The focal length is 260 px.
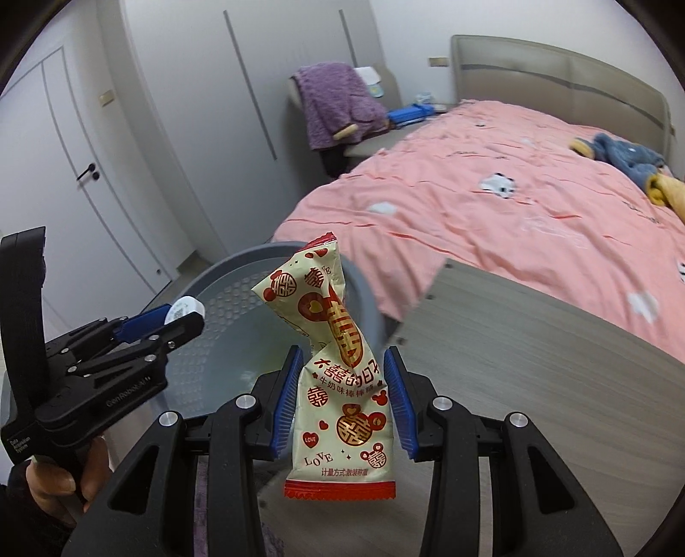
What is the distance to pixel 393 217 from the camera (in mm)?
499

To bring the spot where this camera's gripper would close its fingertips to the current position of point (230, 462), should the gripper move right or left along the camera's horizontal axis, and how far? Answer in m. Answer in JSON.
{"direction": "left", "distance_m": 0.028}

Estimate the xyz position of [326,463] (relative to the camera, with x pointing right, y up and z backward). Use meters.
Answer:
(-0.007, -0.071, -0.089)

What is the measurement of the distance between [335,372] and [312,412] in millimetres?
20

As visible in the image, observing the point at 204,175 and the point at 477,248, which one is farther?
the point at 204,175

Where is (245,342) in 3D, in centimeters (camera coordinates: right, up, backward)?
(-15.2, -8.6, -38.6)

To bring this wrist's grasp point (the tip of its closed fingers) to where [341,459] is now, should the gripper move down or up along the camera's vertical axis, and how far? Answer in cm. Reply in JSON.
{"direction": "down", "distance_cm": 3.4}

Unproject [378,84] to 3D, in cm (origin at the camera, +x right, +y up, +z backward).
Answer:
(24.4, 138.8, -139.5)

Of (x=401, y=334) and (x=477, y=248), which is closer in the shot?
(x=401, y=334)

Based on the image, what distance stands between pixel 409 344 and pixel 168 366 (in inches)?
10.63

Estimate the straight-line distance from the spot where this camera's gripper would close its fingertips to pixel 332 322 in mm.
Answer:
29

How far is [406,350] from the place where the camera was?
8.56 inches

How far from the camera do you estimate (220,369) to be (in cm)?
34.5

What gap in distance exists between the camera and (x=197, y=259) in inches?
64.87

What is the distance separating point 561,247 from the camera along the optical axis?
1.095 ft

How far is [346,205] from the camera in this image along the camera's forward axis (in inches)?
23.41

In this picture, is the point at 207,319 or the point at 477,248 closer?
the point at 207,319

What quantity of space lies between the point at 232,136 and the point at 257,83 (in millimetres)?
337

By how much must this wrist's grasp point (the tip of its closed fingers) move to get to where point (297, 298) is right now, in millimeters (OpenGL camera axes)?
(-21, 31, 14)

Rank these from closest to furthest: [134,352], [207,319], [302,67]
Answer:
[134,352], [207,319], [302,67]

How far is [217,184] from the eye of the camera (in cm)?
110.3

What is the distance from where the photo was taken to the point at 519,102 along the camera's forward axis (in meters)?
1.189

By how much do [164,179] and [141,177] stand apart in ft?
0.875

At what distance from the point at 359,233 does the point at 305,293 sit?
0.414 m

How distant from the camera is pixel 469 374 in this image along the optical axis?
187 mm

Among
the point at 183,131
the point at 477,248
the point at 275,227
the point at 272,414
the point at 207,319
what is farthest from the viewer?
the point at 275,227

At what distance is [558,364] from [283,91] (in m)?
1.609
